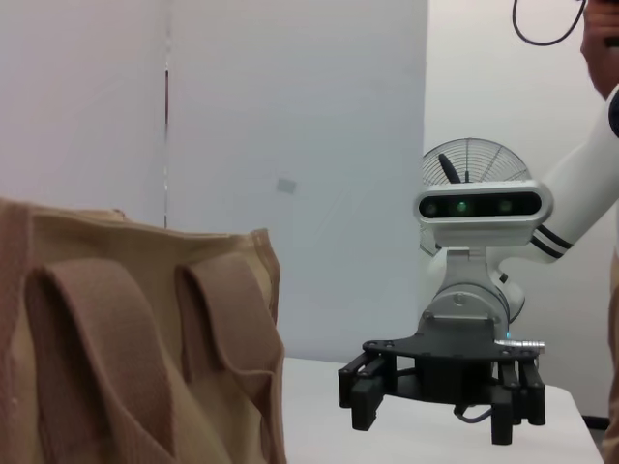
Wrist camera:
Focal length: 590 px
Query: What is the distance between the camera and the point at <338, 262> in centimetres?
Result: Roughly 94 cm.
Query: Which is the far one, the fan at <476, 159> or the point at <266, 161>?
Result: the fan at <476, 159>
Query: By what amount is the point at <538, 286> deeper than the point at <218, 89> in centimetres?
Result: That's about 110 cm.
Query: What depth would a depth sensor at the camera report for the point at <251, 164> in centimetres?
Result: It's 97 cm away.
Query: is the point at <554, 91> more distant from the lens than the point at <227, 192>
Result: yes
